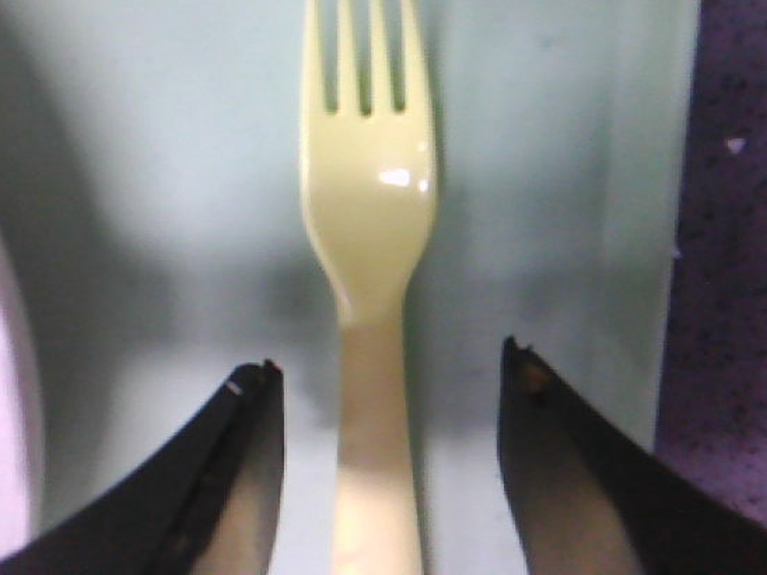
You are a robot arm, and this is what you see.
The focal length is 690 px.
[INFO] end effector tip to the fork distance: 0.045 m
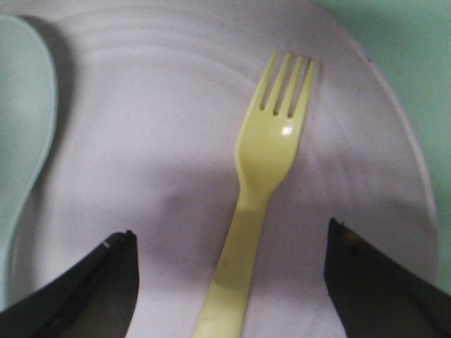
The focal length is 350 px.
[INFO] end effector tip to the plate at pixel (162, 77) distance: 0.084 m
